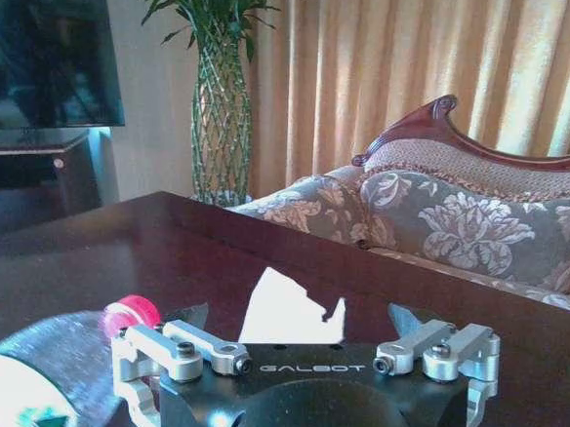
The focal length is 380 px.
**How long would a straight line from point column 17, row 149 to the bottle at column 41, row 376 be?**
approximately 208.7 cm

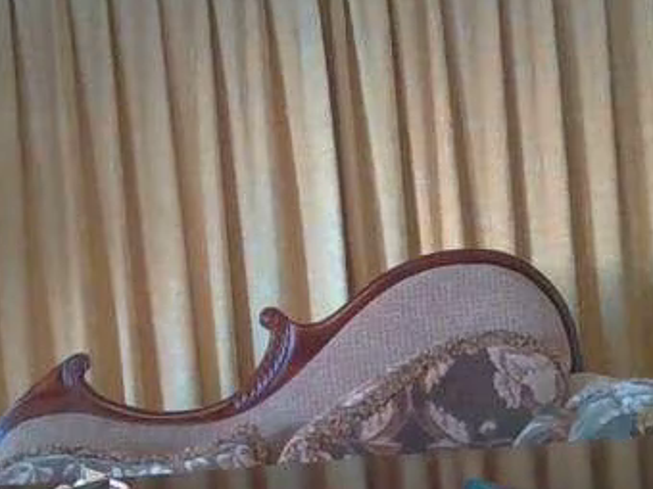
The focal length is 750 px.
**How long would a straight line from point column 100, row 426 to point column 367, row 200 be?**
approximately 121.0 cm

